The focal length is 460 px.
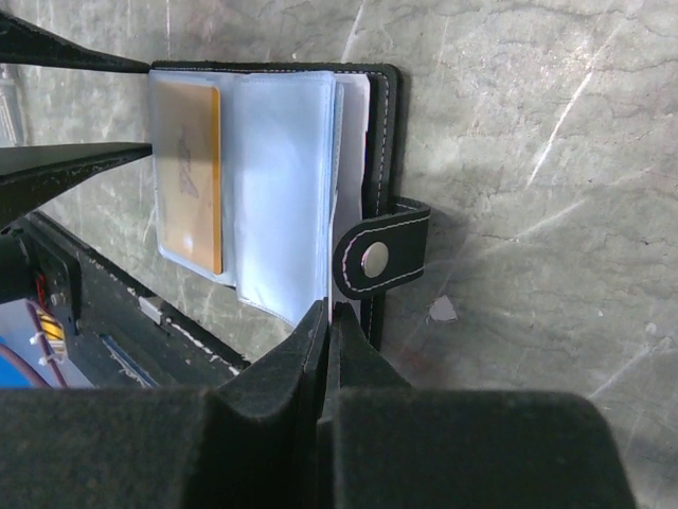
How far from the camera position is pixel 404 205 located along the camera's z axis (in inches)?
5.97

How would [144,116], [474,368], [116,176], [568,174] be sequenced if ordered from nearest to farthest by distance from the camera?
[568,174]
[474,368]
[144,116]
[116,176]

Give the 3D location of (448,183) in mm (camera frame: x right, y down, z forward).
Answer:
(34, -22, 141)

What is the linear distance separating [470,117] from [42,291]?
1.422 feet

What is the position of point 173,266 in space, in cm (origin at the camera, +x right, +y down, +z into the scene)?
(-9.8, 0.7, 27.4)

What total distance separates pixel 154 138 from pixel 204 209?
5.2 centimetres

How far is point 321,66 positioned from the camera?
16.2 centimetres

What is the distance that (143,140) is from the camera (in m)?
0.27

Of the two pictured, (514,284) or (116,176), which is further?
(116,176)

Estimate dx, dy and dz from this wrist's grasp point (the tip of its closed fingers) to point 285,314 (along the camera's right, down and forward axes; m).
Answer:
(-0.020, 0.006, 0.038)

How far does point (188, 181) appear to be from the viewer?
0.725 ft

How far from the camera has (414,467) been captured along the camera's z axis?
0.03 meters

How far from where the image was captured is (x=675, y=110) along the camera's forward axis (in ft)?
0.33

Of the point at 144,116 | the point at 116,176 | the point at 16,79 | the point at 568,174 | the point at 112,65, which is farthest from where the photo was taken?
the point at 16,79

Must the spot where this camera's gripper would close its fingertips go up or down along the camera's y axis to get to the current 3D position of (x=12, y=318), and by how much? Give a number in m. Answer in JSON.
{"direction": "down", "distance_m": 0.059}

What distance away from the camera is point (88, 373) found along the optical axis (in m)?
0.41

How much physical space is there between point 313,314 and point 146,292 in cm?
22.4

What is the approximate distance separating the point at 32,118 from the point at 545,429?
18.44 inches

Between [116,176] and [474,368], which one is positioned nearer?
[474,368]

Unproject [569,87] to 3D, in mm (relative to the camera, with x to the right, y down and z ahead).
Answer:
(58, -42, 113)

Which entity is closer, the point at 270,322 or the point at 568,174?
the point at 568,174

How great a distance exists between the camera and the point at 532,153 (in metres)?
0.12

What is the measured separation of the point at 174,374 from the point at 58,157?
0.511 ft

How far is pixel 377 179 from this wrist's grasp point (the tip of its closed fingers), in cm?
4.5

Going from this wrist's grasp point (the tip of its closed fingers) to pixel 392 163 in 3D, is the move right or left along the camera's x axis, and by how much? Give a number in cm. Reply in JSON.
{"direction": "right", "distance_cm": 2.0}

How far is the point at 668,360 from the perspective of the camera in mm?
110

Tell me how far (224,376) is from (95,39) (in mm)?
217
